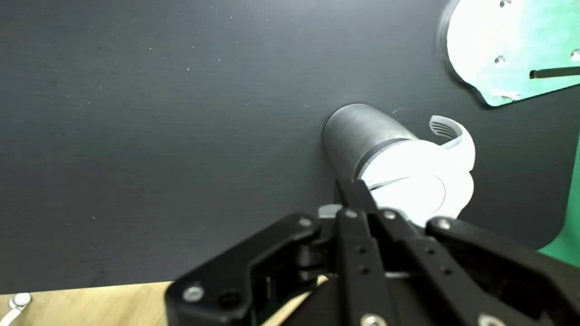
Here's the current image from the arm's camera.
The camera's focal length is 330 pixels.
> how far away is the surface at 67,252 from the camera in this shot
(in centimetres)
54 centimetres
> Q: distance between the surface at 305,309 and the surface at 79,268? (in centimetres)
60 centimetres
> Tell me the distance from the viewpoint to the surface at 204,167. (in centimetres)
50 centimetres
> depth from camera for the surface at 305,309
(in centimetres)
8 centimetres
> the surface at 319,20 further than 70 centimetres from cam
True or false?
false
